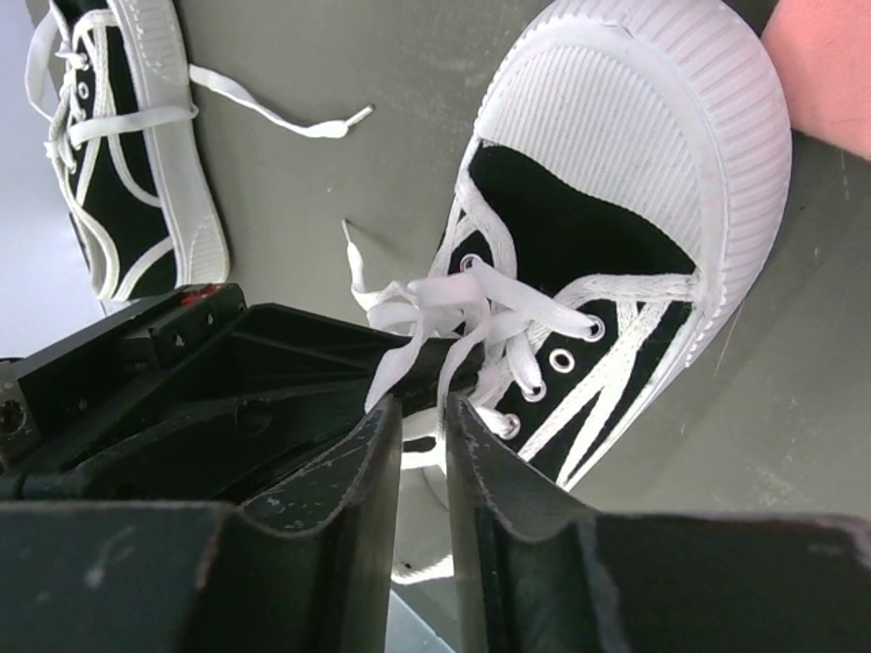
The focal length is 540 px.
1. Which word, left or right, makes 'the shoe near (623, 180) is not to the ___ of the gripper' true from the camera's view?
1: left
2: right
1
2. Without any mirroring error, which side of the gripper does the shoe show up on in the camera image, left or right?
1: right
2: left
1
